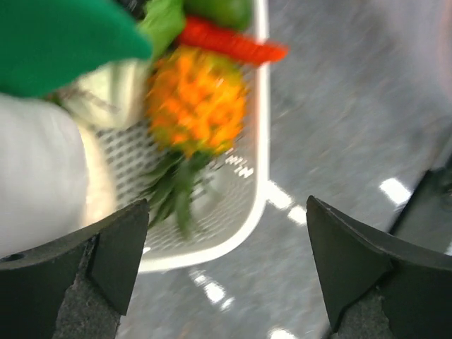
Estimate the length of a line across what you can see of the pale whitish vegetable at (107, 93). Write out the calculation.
True size ≈ 7.2 cm
Edges: (61, 91), (143, 95)
Size in pixels = sqrt((143 - 61)^2 + (95 - 91)^2) = 82 px
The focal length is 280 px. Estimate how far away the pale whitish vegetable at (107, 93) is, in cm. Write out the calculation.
Distance from the camera = focal length * true size / size in pixels = 280 * 7.2 / 82 = 24.6 cm
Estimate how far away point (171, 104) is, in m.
0.243
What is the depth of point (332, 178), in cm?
40.0
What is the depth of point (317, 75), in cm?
39.1
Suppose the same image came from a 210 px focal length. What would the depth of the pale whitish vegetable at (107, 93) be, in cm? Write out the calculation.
Distance from the camera = focal length * true size / size in pixels = 210 * 7.2 / 82 = 18.4 cm
